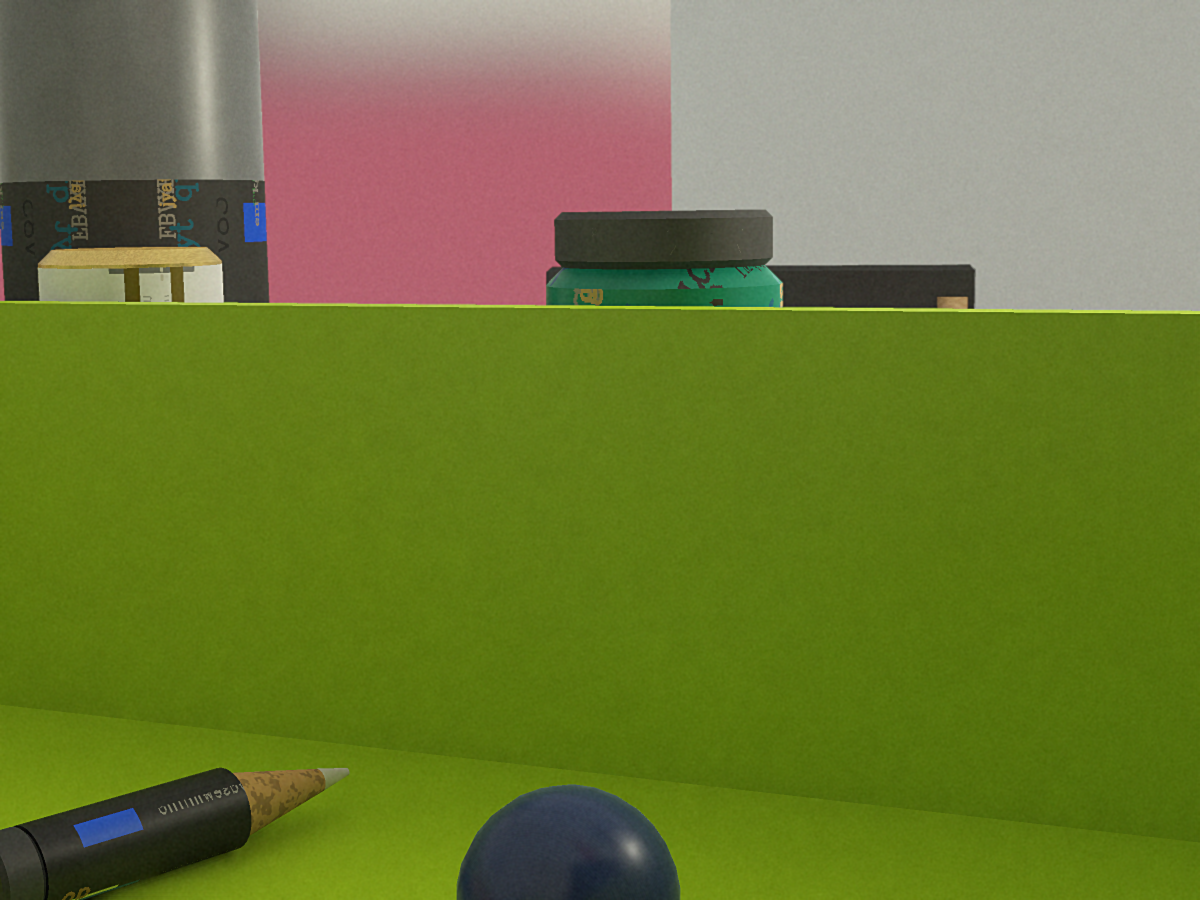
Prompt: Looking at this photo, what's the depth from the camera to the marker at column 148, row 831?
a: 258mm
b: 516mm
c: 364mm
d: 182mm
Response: c

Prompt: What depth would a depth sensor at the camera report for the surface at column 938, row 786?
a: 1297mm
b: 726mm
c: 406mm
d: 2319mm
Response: c

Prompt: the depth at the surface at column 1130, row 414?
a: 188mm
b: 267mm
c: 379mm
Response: c

